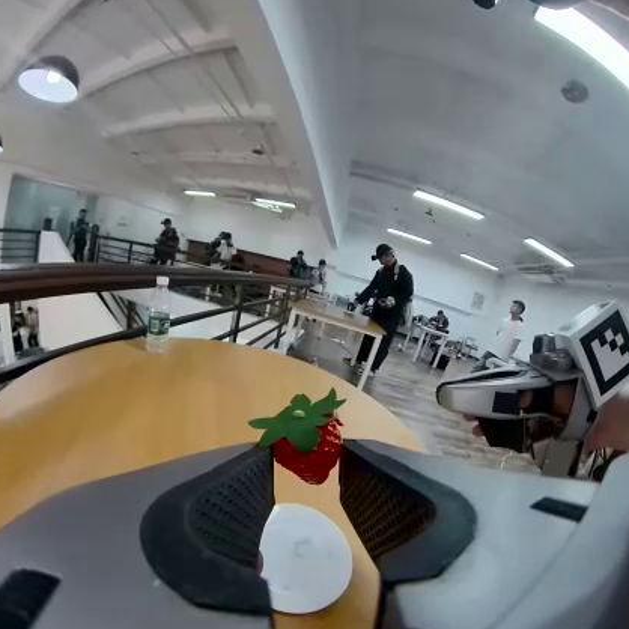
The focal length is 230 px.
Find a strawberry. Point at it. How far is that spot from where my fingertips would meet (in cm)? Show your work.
Where the fingertips would meet: pixel (321, 436), depth: about 11.0 cm
Strawberry: pixel (306, 440), depth: about 7.8 cm
Forward = object depth - fingertip depth = 7.8 - 11.0 = -3.2 cm
Right of the fingertips: about -0.8 cm
Down from the fingertips: about -1.4 cm
Distance = sqrt(forward^2 + right^2 + down^2) = sqrt((-3.2)^2 + (-0.8)^2 + (-1.4)^2) = 3.6 cm
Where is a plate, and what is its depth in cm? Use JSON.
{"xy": [289, 537], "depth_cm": 23.6}
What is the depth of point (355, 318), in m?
2.414
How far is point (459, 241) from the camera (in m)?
5.333
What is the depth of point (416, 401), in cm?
281.1
